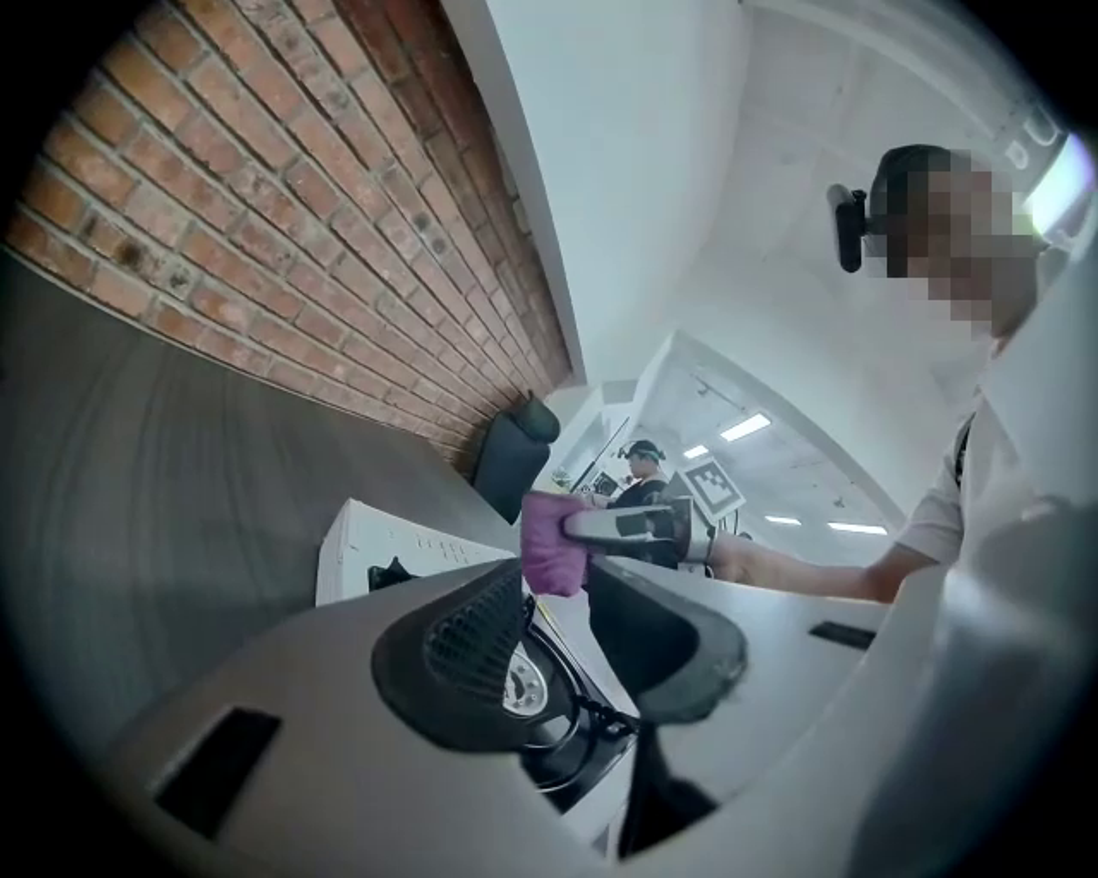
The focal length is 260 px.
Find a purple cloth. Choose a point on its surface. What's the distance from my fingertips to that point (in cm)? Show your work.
Where the fingertips would meet: pixel (570, 551), depth ≈ 11.0 cm
Purple cloth: pixel (555, 563), depth ≈ 20.9 cm
Ahead = object depth - fingertip depth = 20.9 - 11.0 = 9.9 cm
Right of the fingertips ≈ -0.6 cm
Down from the fingertips ≈ 6.0 cm
Distance = √(ahead² + right² + down²) = √(9.9² + (-0.6)² + 6.0²) = 11.6 cm
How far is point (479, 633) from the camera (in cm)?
6.9
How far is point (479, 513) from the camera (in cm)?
65.0
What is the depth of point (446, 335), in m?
0.671
